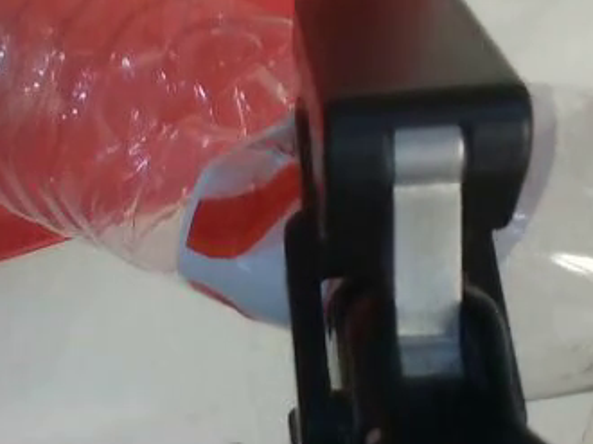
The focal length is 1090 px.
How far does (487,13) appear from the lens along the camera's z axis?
0.474 metres

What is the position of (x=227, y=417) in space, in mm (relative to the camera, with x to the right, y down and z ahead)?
(-34, 99, 543)

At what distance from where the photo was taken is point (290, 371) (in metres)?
0.546

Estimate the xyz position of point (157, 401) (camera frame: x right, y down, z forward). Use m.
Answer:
(-0.066, 0.085, 0.510)

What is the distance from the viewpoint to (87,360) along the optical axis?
471 millimetres

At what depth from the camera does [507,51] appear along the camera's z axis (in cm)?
49.4

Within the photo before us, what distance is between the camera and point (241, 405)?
54.2cm

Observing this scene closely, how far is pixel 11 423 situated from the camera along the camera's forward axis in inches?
18.48

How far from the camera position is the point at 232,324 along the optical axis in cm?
50.5

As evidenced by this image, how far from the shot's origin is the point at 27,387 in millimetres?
462

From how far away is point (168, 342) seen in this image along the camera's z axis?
1.610 ft
